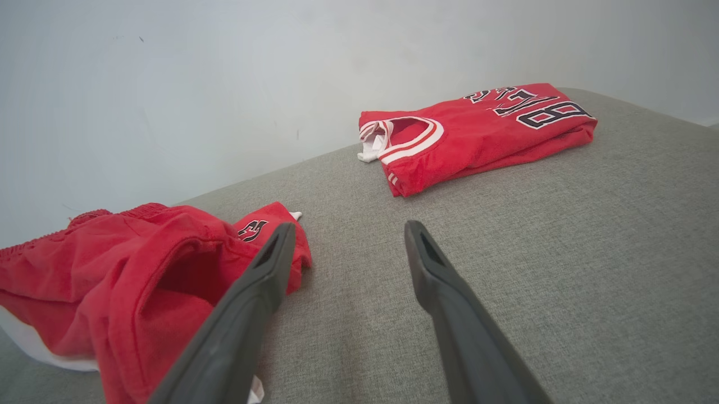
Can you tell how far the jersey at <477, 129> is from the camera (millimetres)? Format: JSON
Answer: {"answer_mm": 251}
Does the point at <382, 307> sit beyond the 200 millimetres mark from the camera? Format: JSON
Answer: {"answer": false}
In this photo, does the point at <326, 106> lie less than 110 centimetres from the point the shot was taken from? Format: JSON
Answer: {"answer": true}
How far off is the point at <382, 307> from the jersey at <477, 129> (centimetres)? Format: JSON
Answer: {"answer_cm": 18.1}
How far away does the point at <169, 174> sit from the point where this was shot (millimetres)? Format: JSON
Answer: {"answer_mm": 554}
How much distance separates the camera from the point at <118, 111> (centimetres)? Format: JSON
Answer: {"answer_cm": 48.5}
